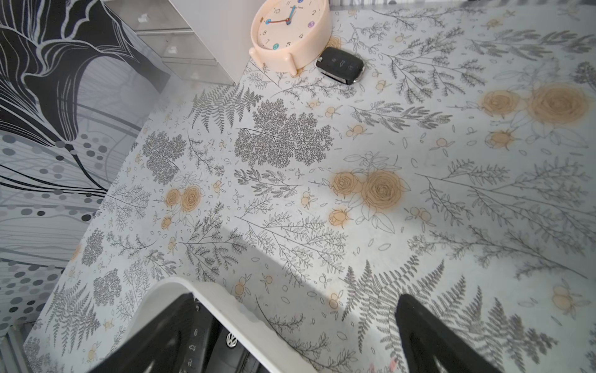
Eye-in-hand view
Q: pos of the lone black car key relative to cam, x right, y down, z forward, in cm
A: (6.2, -15.1, 27.8)
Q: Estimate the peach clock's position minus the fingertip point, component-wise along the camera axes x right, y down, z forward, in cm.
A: (-0.6, -26.6, 21.9)
